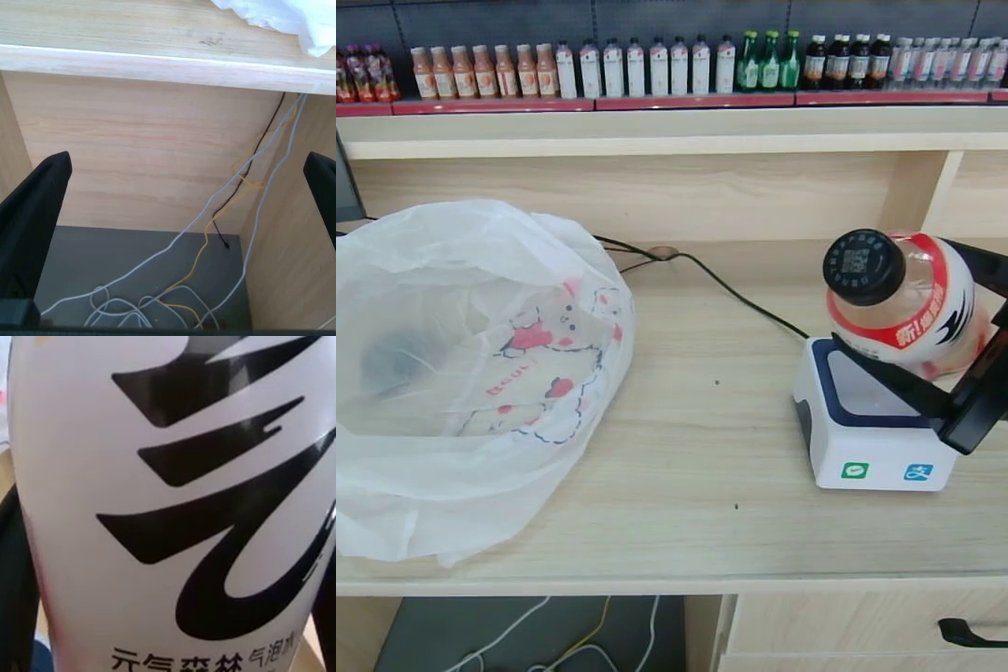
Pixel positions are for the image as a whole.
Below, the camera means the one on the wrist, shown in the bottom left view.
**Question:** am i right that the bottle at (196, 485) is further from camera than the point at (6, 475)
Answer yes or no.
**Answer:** No.

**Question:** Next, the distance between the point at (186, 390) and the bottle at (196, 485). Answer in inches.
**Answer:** 0.5 inches.

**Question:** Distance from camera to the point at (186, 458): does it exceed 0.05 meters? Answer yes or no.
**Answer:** Yes.

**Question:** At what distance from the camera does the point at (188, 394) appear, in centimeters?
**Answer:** 6.3 centimeters.

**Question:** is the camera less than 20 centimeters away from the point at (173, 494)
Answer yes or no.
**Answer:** Yes.

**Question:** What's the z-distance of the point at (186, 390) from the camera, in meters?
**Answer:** 0.063 meters.

